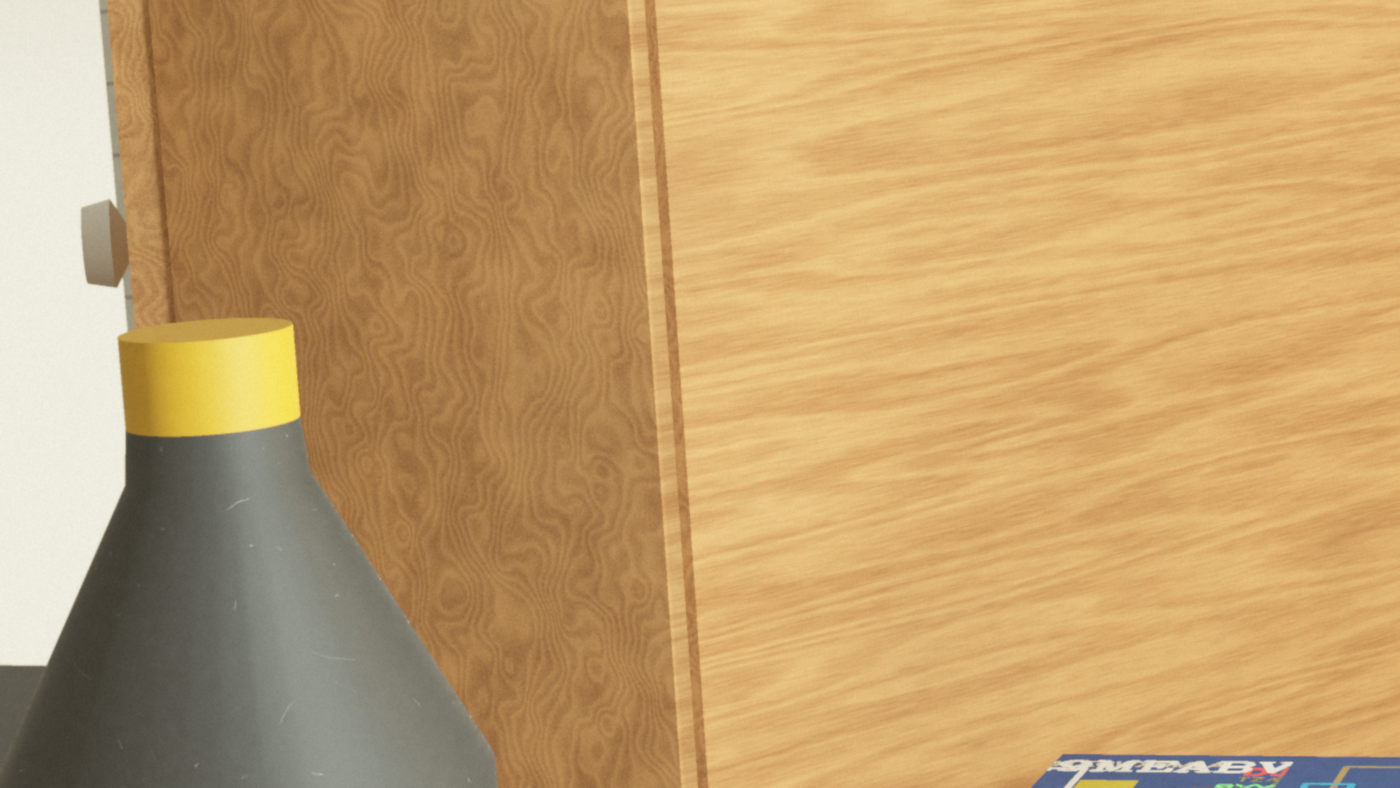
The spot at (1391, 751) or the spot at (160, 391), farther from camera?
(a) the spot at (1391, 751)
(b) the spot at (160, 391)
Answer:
(a) the spot at (1391, 751)
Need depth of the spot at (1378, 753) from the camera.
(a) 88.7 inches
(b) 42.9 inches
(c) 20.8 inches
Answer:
(b) 42.9 inches
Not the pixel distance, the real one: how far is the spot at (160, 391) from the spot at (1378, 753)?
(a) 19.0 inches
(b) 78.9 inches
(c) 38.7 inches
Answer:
(a) 19.0 inches
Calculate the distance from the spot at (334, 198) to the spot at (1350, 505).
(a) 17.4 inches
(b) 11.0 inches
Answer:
(b) 11.0 inches
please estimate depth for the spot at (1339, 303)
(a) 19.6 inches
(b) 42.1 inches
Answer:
(b) 42.1 inches
